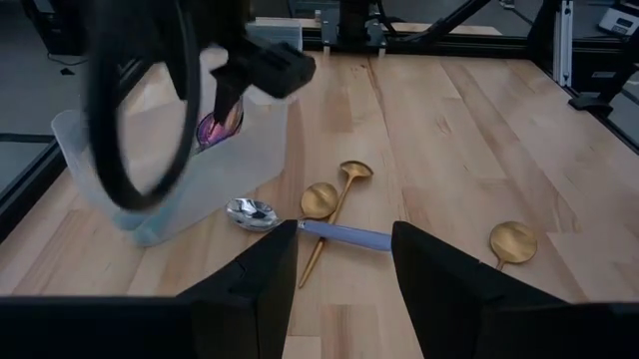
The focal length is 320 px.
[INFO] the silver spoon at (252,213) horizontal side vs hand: left
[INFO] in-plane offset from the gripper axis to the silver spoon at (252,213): left by 78 mm; down by 80 mm
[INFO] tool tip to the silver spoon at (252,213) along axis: 188 mm
